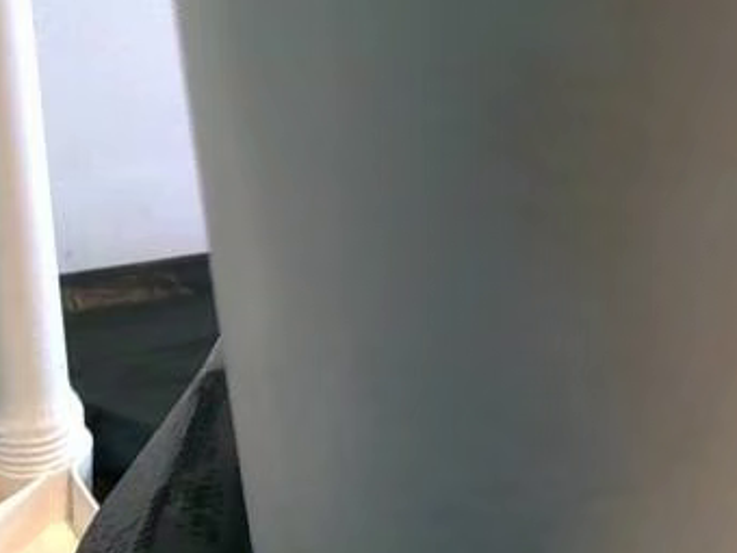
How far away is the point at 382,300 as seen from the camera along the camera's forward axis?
50 mm

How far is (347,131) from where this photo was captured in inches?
1.84

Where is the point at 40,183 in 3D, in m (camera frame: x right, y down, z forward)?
(-0.144, -0.041, 0.389)

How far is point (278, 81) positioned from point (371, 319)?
0.014 m

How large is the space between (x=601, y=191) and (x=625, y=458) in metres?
0.017

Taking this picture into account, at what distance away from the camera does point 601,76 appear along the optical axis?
4.2 cm

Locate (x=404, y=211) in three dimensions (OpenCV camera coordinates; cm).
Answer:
(0.2, -0.3, 4.7)

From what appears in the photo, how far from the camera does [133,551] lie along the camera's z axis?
0.198ft

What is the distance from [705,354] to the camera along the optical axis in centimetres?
4.8

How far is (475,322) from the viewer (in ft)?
0.160

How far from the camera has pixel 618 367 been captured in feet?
0.159

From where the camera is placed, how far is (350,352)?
5.2cm

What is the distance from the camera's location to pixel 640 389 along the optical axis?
4.9 cm

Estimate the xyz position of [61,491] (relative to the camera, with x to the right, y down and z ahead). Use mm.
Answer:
(-153, 107, 435)

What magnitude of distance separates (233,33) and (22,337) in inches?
15.33
